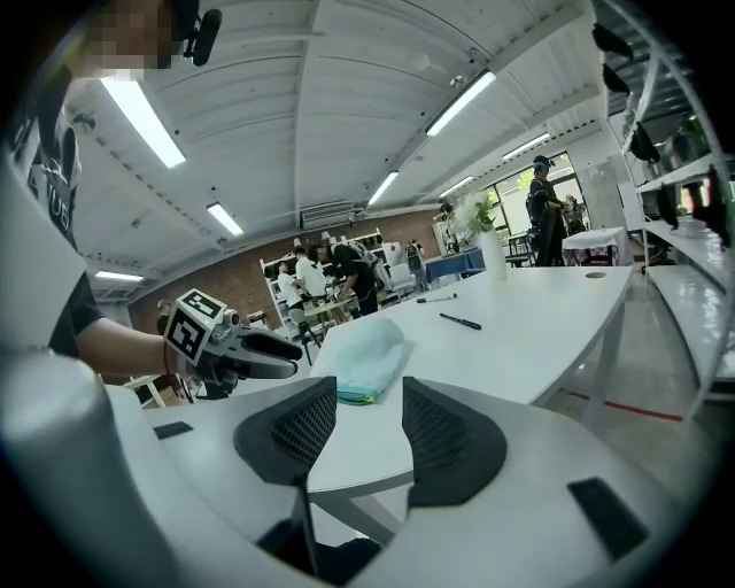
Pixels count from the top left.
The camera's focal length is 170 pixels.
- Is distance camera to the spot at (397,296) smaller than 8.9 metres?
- yes
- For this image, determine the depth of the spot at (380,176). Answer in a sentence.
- The spot at (380,176) lies at roughly 3.34 metres from the camera.
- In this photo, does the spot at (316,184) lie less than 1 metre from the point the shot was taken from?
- no
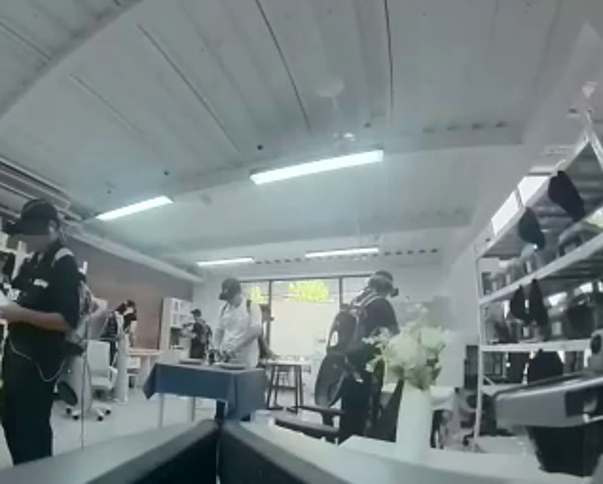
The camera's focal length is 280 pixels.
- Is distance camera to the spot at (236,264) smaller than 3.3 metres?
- no
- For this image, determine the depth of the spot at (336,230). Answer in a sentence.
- The spot at (336,230) lies at roughly 4.62 metres from the camera.
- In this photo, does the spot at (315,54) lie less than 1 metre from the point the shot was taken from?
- no
